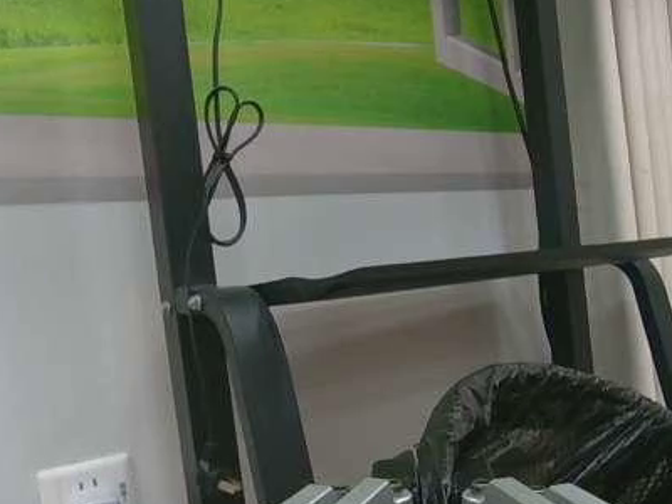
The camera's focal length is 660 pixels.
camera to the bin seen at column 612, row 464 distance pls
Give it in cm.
27.9 cm
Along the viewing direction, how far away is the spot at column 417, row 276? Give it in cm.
50.8 cm
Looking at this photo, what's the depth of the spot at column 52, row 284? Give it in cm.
67.1 cm
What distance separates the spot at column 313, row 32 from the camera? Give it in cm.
84.9 cm
